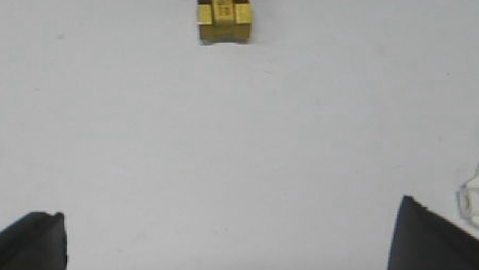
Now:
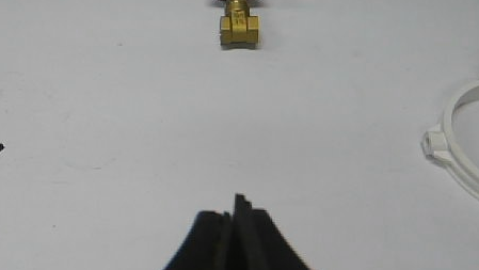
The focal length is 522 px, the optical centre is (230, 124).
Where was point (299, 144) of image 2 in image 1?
[300, 199]
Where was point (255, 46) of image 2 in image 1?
[246, 41]
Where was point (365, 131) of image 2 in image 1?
[386, 178]
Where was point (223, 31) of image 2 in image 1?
[202, 25]
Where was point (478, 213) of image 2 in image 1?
out of view
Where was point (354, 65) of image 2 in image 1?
[378, 68]
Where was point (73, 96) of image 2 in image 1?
[3, 126]
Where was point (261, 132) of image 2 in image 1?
[253, 181]
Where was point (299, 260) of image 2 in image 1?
on the gripper
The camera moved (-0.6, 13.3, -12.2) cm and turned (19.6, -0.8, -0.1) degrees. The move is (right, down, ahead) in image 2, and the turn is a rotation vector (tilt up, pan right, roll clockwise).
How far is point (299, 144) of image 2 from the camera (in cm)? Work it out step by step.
Match in image 1: (300, 199)
Lens distortion: small
Corrected for the turn = (300, 199) rotated by (-19.6, 0.8, 0.1) degrees = (316, 399)
Disparity in y = 399 - 144 = 255 px
Pixels from centre = 399 - 124 = 275 px
Depth = (focal length * move down - pixels from centre * move ahead) / disparity = (522 * 13.3 - 275 * (-12.2)) / 255 = (6942.6 - (-3355)) / 255 = 10297.6 / 255 = 40.4 cm
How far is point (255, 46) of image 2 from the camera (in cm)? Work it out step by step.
Match in image 1: (246, 41)
Lens distortion: small
Corrected for the turn = (246, 41) rotated by (-19.6, 0.8, 0.1) degrees = (253, 221)
Disparity in y = 221 - 46 = 175 px
Pixels from centre = 221 - 124 = 97 px
Depth = (focal length * move down - pixels from centre * move ahead) / disparity = (522 * 13.3 - 97 * (-12.2)) / 175 = (6942.6 - (-1183.4)) / 175 = 8126 / 175 = 46.4 cm
